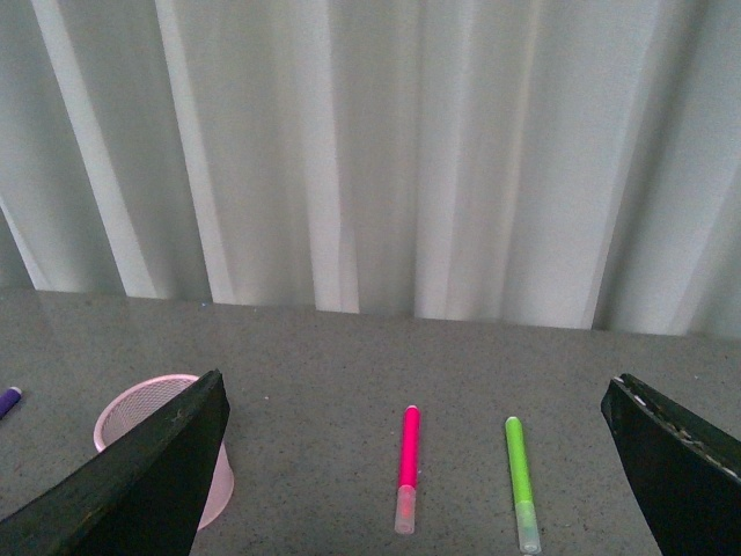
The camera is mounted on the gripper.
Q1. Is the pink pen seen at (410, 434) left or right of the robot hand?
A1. right

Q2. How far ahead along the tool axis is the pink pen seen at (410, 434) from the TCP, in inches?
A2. 9.2

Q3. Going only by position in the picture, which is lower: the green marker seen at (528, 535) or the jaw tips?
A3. the green marker seen at (528, 535)

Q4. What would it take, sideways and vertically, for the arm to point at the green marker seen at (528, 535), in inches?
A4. right: 4.5, down: 10.9

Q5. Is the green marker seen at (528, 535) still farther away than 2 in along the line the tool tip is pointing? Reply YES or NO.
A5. YES

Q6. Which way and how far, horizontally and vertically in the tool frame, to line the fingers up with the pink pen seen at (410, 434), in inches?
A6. right: 1.1, down: 10.9

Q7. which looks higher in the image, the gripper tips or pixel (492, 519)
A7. the gripper tips

